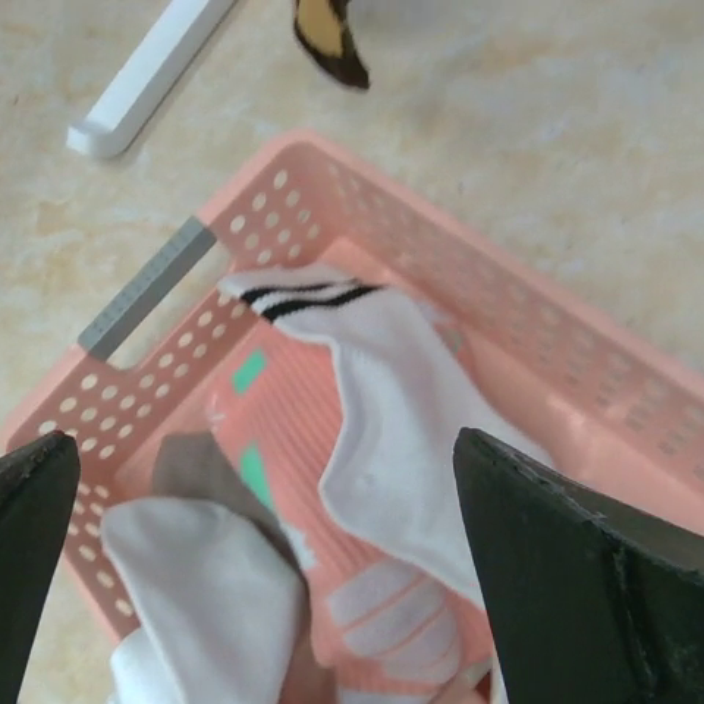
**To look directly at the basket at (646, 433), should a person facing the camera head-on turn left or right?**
left

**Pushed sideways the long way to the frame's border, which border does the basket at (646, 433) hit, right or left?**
left

